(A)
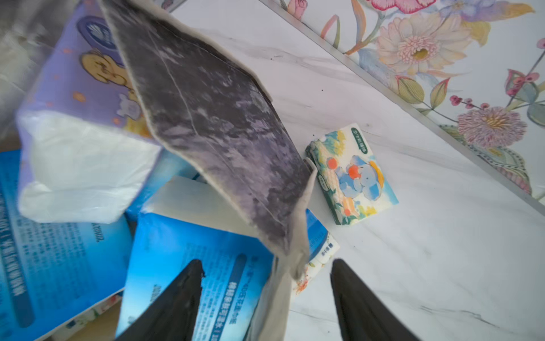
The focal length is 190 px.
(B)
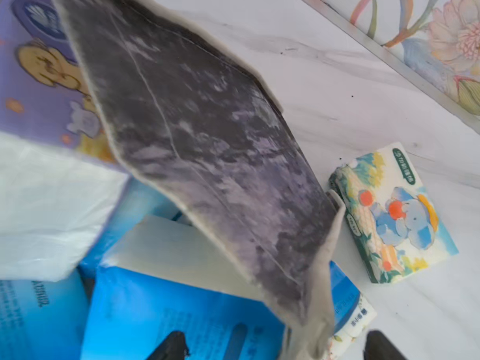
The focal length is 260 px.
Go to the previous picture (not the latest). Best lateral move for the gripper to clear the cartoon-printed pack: left.
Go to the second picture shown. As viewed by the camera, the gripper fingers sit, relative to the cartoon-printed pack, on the left.
